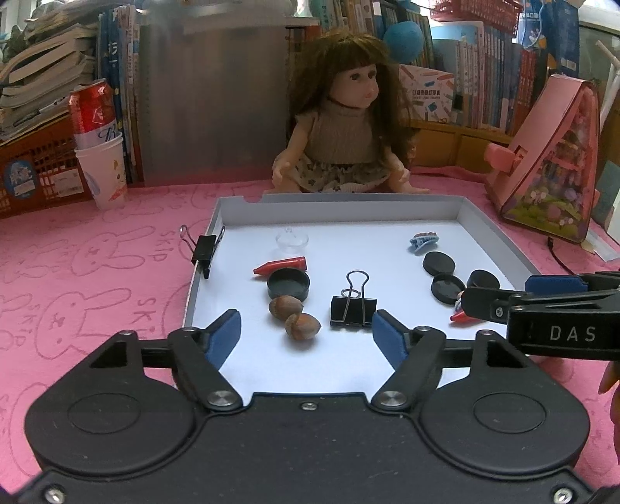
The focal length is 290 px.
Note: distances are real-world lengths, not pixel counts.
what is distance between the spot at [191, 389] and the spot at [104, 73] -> 46.1 cm.
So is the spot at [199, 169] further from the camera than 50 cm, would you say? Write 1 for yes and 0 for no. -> 0
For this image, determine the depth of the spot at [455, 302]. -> 22.4 cm.
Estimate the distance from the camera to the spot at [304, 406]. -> 5.8 cm.
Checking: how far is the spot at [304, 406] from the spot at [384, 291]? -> 19.3 cm.
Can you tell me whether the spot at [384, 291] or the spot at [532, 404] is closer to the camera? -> The spot at [532, 404].
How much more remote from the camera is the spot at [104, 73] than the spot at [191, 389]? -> 22.9 cm.
